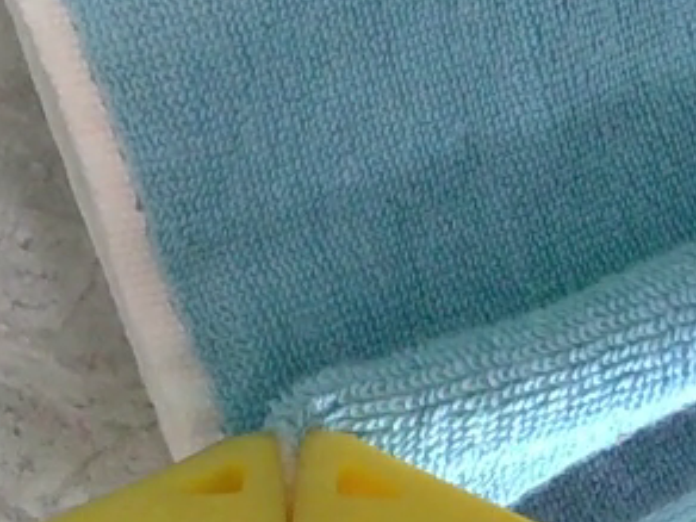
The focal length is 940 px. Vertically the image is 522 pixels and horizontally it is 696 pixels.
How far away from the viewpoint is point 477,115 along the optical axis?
0.134 metres

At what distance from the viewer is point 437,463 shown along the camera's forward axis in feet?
0.365

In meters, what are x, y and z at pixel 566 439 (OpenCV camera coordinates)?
(0.026, 0.021, 0.120)

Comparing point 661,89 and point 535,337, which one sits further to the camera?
point 661,89

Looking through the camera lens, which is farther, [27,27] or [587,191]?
[587,191]

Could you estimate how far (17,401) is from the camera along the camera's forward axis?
126 mm

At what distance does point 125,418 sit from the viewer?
0.131 m

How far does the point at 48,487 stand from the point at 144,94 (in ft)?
0.180

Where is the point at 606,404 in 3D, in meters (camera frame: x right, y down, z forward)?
(0.031, 0.017, 0.120)

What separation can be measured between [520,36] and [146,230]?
61 mm

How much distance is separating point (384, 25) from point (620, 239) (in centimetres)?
4.8

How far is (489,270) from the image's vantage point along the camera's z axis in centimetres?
13.6

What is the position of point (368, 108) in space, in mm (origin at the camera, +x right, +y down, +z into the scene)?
(3, -21, 129)

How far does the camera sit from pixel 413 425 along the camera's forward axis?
0.358ft

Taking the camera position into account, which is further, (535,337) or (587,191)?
(587,191)

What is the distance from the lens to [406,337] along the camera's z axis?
0.132 m

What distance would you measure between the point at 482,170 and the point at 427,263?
1.6cm

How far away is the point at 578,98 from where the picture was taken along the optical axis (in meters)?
0.139

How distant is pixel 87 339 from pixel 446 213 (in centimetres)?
5.3

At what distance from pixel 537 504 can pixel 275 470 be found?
0.217 feet

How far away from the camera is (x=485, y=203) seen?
135 mm
